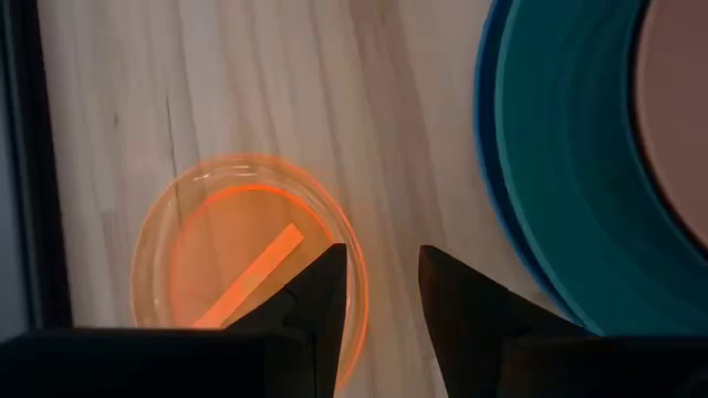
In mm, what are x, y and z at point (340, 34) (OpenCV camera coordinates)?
(-10, -99, 210)

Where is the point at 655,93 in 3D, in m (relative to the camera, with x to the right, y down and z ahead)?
(0.128, -0.047, 0.152)

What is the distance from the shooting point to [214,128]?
0.766 ft

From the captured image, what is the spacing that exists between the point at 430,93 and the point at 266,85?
0.102 meters

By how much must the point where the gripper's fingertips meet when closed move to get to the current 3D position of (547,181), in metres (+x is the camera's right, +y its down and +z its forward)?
(0.067, -0.028, 0.034)

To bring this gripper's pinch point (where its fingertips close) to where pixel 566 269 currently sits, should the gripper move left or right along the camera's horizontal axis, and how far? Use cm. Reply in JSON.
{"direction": "right", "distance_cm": 7.1}

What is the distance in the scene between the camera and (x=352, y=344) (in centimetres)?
19.8

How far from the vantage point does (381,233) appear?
19.6cm

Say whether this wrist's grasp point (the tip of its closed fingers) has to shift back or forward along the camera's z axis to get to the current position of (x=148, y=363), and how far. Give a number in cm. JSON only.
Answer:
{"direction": "back", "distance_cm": 7.5}

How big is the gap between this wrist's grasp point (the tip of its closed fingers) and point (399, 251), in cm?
8.5

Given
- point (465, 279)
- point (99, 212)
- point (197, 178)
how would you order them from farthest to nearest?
point (99, 212)
point (197, 178)
point (465, 279)

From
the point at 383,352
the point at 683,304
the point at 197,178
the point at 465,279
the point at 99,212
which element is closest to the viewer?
the point at 465,279

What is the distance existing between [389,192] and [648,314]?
0.121 meters

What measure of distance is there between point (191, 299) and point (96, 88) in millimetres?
178

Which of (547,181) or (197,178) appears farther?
(197,178)

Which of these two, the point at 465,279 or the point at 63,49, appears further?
the point at 63,49

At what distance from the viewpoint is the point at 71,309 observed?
0.266 m

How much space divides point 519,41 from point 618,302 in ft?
0.360

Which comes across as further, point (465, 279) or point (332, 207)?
point (332, 207)

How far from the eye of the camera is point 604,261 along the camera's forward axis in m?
0.141

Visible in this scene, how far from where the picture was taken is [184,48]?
0.803 feet

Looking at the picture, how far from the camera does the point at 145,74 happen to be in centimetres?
25.4

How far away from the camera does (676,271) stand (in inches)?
5.66

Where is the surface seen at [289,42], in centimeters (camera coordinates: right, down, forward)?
(-4.1, -9.9, 22.0)

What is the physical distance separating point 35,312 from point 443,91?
0.317 m

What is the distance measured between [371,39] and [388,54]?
15mm

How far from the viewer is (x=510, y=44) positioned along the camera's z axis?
14.4cm
